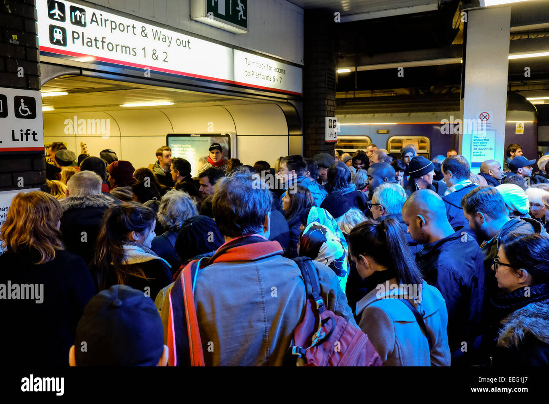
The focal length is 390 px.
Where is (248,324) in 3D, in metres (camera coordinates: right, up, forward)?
(-0.09, -0.45, 1.43)

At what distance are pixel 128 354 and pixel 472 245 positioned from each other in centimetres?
210

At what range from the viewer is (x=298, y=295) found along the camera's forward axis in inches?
57.9

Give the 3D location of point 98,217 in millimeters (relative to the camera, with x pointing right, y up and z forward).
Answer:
(-1367, -120, 3061)

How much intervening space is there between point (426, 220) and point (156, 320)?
188 centimetres

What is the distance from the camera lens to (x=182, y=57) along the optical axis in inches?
199

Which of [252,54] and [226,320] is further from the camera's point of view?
[252,54]

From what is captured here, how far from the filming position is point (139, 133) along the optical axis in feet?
31.7

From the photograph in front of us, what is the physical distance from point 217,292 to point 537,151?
1087 cm

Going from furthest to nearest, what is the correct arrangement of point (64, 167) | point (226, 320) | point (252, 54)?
point (252, 54)
point (64, 167)
point (226, 320)

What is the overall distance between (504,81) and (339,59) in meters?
4.06

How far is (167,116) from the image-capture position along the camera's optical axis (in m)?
9.19

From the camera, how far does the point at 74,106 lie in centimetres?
909

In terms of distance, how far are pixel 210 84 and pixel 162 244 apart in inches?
133

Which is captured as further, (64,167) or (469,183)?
(64,167)

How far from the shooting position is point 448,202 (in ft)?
12.6

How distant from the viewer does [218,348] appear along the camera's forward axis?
1414 mm

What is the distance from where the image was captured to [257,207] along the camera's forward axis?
1554 millimetres

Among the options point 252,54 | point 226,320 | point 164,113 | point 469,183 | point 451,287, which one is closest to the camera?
point 226,320

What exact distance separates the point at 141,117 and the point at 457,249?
8.71 m

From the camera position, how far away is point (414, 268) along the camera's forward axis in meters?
1.84

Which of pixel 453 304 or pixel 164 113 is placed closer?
pixel 453 304

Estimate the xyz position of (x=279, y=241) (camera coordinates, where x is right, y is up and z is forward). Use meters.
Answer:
(0.04, -0.31, 3.14)
